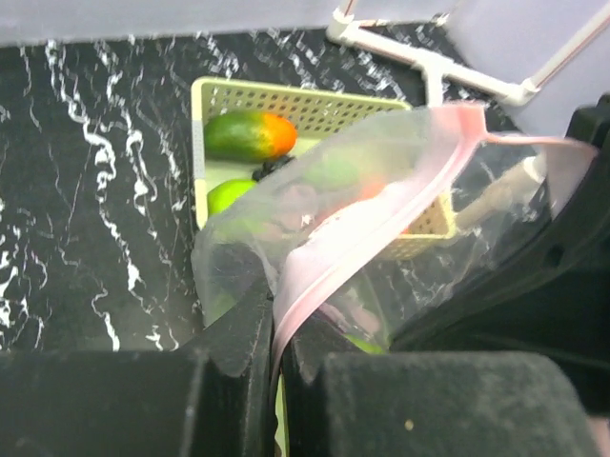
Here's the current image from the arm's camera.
Prompt: Is it the point at (334, 50) or the point at (289, 320) that's farther from the camera?
a: the point at (289, 320)
b: the point at (334, 50)
Response: b

Prompt: How far does the point at (593, 258) lie from the point of view of this shot?
a: 0.131 meters
b: 0.066 meters
c: 0.093 meters
d: 0.185 meters
Response: a

Prompt: How far does the camera sit from the point at (1, 27)?
a: 0.831 meters
b: 2.413 meters
c: 1.416 meters
d: 0.488 meters
Response: d

Prompt: From this vantage point, how far off is the point at (118, 337)?
a: 0.389 meters
b: 0.595 meters
c: 0.909 meters
Response: a

Prompt: The point at (137, 53) is how far from the camera?
a: 0.277 meters
b: 0.398 meters
c: 0.571 meters
d: 0.820 meters
Response: c

Prompt: In this picture, how far from the camera is the point at (559, 336)?
a: 0.071 meters
b: 0.147 meters
Response: b

